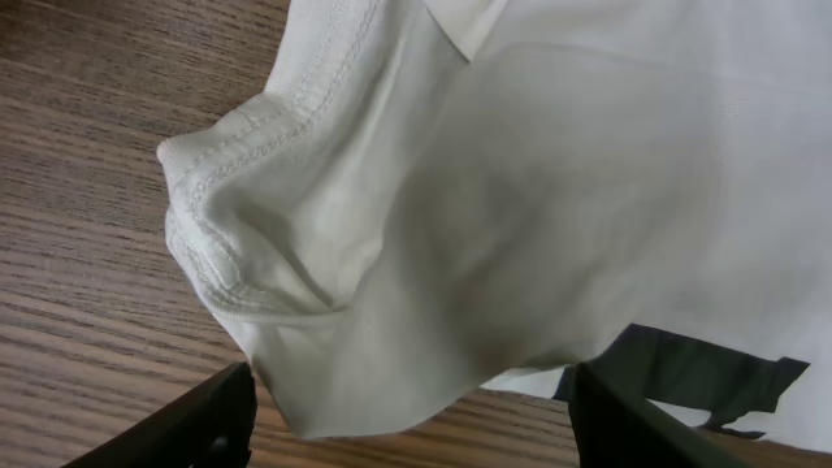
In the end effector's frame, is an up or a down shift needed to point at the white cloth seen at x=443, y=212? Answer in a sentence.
To aim directly at the white cloth seen at x=443, y=212, the end effector must shift, in its own frame, up.
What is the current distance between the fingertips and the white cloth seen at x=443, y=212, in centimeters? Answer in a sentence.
Right now, the white cloth seen at x=443, y=212 is 4.6 centimeters from the gripper tips.
